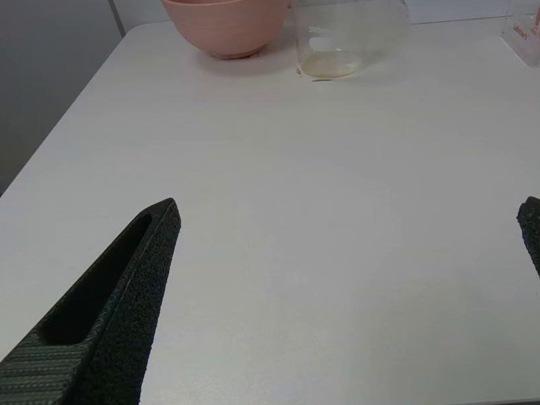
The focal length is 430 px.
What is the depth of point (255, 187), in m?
0.334
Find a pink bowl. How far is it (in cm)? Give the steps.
Location: (226, 18)
Edge pixels: (174, 23), (283, 23)
Apparent size = 283 - 174 = 109 px
Real size ~ 12.0 cm
Distance = focal length * real size / apparent size = 430 * 12.0 / 109 = 47.3 cm
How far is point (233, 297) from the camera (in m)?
0.262
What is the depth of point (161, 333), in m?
0.248
